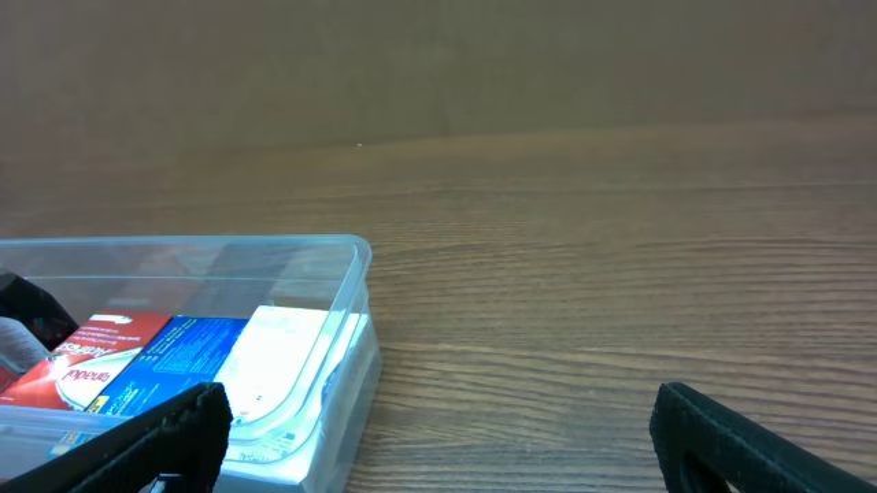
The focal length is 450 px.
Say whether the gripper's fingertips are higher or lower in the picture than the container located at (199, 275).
lower

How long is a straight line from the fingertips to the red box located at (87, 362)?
32.7 centimetres

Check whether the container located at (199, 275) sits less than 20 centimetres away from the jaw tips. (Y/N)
N

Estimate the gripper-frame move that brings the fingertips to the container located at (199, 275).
16.6 centimetres to the left, 7.8 centimetres down, 20.0 centimetres forward

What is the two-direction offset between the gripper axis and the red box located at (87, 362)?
24.5 centimetres to the left, 13.2 centimetres down

